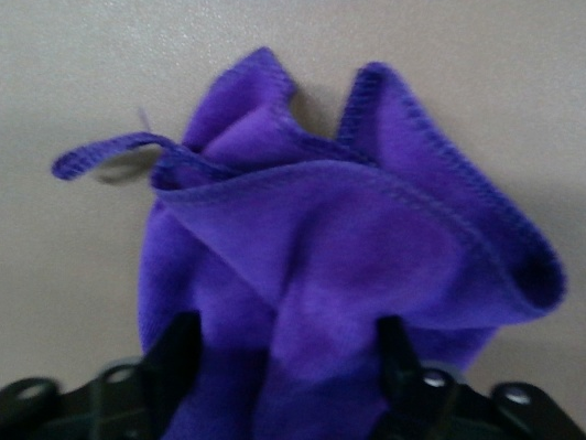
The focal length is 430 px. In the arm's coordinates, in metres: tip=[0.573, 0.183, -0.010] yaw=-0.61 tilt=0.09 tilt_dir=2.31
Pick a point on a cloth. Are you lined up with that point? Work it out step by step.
Cloth: pixel (299, 236)
Where the gripper would land: (289, 332)
Gap right in the image ≈ 0.009 m
Gap up in the image ≈ 0.045 m
Image right, in the arm's axes = (cos(yaw), sin(yaw)) = (cos(-0.61), sin(-0.61)) = (0.820, -0.573)
Image up, in the arm's axes = (-sin(yaw), cos(yaw)) = (0.573, 0.820)
Move = gap right × image right + gap up × image up = 0.009 × (0.820, -0.573) + 0.045 × (0.573, 0.820) = (0.033, 0.032) m
New position = tip + move = (0.573, 0.183) + (0.033, 0.032) = (0.606, 0.215) m
Length of the move = √(0.033² + 0.032²) = 0.046 m
Lined up (within 0.02 m)? 0.046 ≥ 0.02, so no
